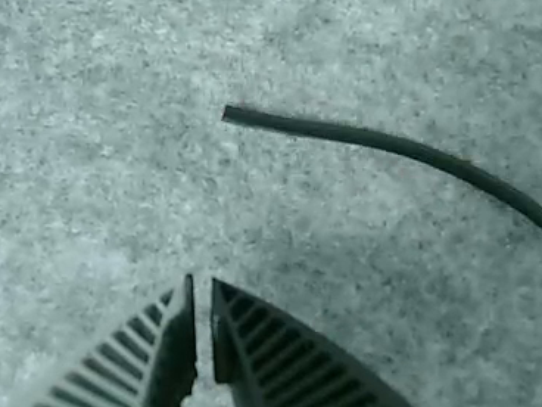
Operator: What's the range from the camera to the spot at column 284, row 108, in cm?
Robot: 16.6 centimeters
Operator: What depth would a depth sensor at the camera report for the spot at column 429, row 390, in cm?
Robot: 16.6 centimeters
Operator: What distance separates the spot at column 215, row 167 from the spot at column 364, row 391, in cm?
Robot: 8.2 centimeters
Operator: What is the distance between the camera and the spot at column 364, row 391, in cm?
Robot: 9.5 centimeters
Operator: Now find how far the spot at column 336, row 332 is from the spot at column 284, row 108. Give it in cm.
Robot: 5.7 centimeters
Operator: What's the range from the camera to the spot at column 336, row 332, in cm?
Robot: 16.5 centimeters
Operator: Give me the depth of the spot at column 215, row 167. Give it in cm.
Robot: 16.4 centimeters
Operator: What's the range from the camera to the spot at column 473, row 369, in cm?
Robot: 16.8 centimeters
